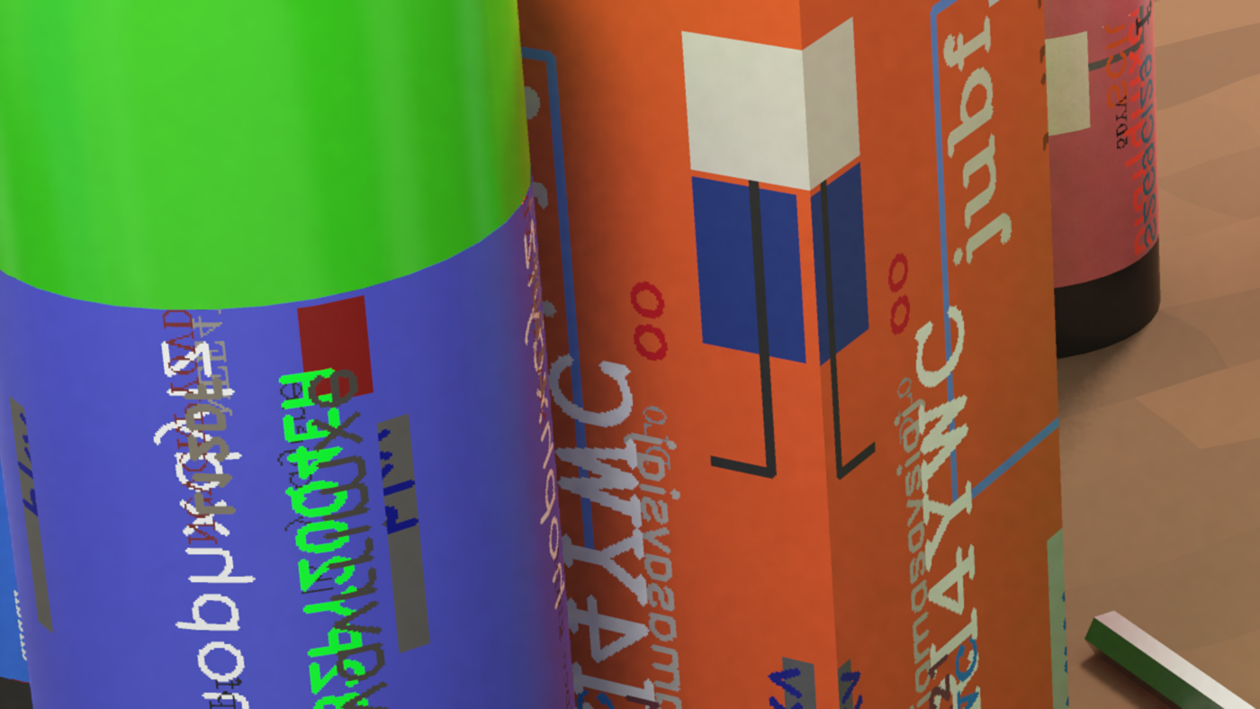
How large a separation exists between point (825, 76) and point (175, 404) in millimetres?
102

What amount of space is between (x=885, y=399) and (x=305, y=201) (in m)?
0.112

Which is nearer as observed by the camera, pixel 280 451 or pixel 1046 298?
pixel 280 451

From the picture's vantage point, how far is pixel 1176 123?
1.086 meters

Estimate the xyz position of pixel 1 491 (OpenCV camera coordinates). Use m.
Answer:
(-0.097, 0.021, 0.789)

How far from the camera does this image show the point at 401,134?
656 mm

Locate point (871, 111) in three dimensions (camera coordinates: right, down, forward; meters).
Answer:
(0.034, -0.034, 0.710)

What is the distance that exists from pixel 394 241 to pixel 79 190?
0.134ft

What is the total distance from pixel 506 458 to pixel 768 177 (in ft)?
0.179

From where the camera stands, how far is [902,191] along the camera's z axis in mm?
722

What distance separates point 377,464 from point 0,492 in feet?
0.445

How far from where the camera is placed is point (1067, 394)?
967 millimetres

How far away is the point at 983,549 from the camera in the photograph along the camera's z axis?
763 mm

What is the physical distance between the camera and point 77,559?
683mm

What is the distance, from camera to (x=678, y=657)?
2.446 feet

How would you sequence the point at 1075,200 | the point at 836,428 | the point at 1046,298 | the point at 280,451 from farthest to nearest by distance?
the point at 1075,200
the point at 1046,298
the point at 836,428
the point at 280,451

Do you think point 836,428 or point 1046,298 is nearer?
point 836,428

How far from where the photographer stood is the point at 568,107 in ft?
2.350

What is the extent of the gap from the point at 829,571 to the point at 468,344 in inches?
3.04

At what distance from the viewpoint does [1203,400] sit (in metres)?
0.961

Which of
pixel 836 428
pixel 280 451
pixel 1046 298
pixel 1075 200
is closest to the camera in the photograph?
pixel 280 451

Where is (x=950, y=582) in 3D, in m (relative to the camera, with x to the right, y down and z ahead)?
(0.047, 0.034, 0.756)
